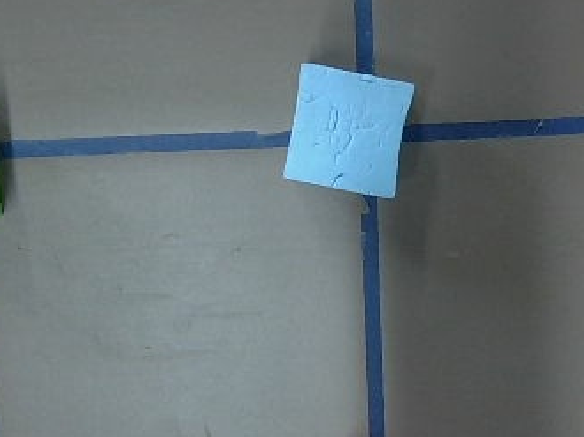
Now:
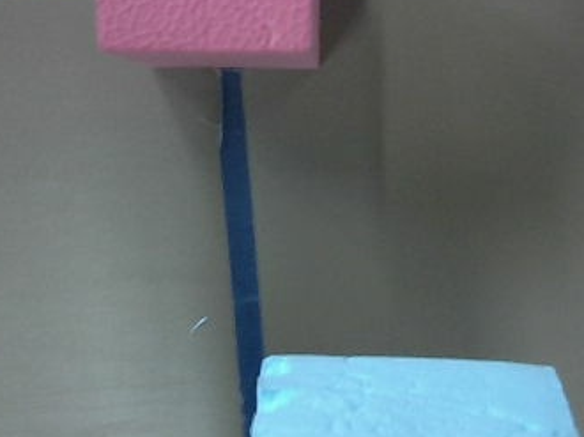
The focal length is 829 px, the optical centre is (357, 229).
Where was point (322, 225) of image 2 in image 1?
out of view
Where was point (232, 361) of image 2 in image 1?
out of view
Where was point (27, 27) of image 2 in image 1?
out of view
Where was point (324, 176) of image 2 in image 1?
out of view
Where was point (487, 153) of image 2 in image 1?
out of view
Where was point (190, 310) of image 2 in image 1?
out of view
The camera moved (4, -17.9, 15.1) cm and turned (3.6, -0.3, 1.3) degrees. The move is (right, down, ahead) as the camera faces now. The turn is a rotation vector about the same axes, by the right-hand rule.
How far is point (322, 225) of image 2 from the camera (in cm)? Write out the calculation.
Match in image 1: out of view, so can't triangulate
Estimated depth ≈ 30.5 cm
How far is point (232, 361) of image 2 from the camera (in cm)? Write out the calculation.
Match in image 1: out of view, so can't triangulate
Estimated depth ≈ 31.3 cm
